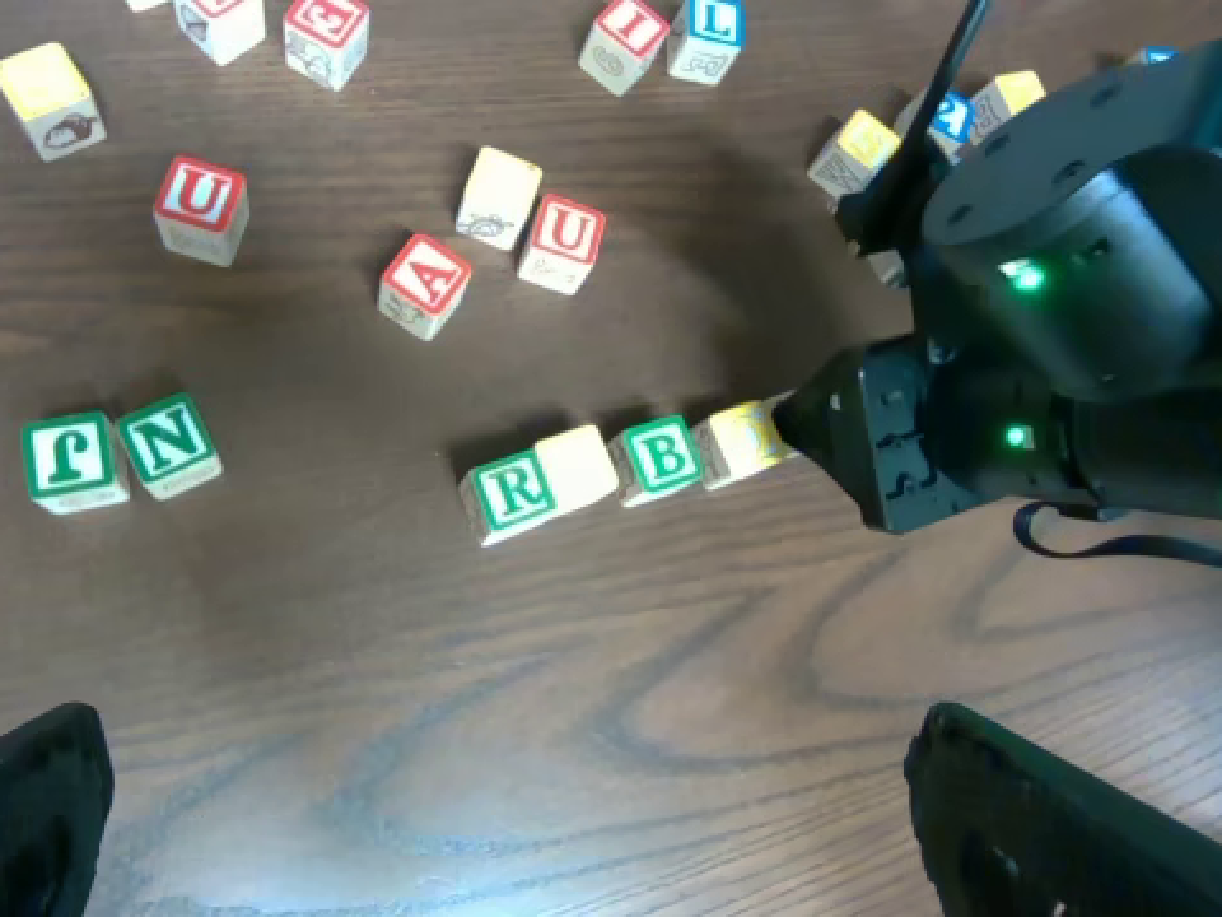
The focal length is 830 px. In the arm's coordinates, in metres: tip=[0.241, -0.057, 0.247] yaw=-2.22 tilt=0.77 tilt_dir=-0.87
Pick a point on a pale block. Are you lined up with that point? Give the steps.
Pale block: pixel (505, 179)
Spot straight below the gripper: (361, 718)
Gap right in the picture ≈ 0.049 m
Gap up in the picture ≈ 0.235 m
Picture right, in the arm's axes = (cos(yaw), sin(yaw)) = (cos(-2.22), sin(-2.22)) = (-0.605, -0.797)
Picture up, in the arm's axes = (-sin(yaw), cos(yaw)) = (0.797, -0.605)
Move = gap right × picture right + gap up × picture up = 0.049 × (-0.605, -0.797) + 0.235 × (0.797, -0.605) = (0.158, -0.181) m
New position = tip + move = (0.241, -0.057) + (0.158, -0.181) = (0.399, -0.238) m
Distance to move = √(0.158² + (-0.181)²) = 0.240 m
Lined up (within 0.02 m)? 0.240 ≥ 0.02, so no
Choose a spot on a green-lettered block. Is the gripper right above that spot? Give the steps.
Green-lettered block: pixel (166, 436)
Spot straight below the gripper: (361, 718)
Gap right in the picture ≈ -0.082 m
Gap up in the picture ≈ 0.103 m
Picture right, in the arm's axes = (cos(yaw), sin(yaw)) = (cos(-2.22), sin(-2.22)) = (-0.605, -0.797)
Picture up, in the arm's axes = (-sin(yaw), cos(yaw)) = (0.797, -0.605)
Move = gap right × picture right + gap up × picture up = -0.082 × (-0.605, -0.797) + 0.103 × (0.797, -0.605) = (0.132, 0.003) m
New position = tip + move = (0.241, -0.057) + (0.132, 0.003) = (0.373, -0.054) m
Distance to move = √(0.132² + 0.003²) = 0.132 m
Lined up (within 0.02 m)? 0.132 ≥ 0.02, so no
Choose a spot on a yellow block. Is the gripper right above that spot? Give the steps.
Yellow block: pixel (42, 80)
Spot straight below the gripper: (361, 718)
Gap right in the picture ≈ -0.150 m
Gap up in the picture ≈ 0.252 m
Picture right, in the arm's axes = (cos(yaw), sin(yaw)) = (cos(-2.22), sin(-2.22)) = (-0.605, -0.797)
Picture up, in the arm's axes = (-sin(yaw), cos(yaw)) = (0.797, -0.605)
Move = gap right × picture right + gap up × picture up = -0.150 × (-0.605, -0.797) + 0.252 × (0.797, -0.605) = (0.292, -0.033) m
New position = tip + move = (0.241, -0.057) + (0.292, -0.033) = (0.533, -0.090) m
Distance to move = √(0.292² + (-0.033)²) = 0.294 m
Lined up (within 0.02 m)? 0.294 ≥ 0.02, so no
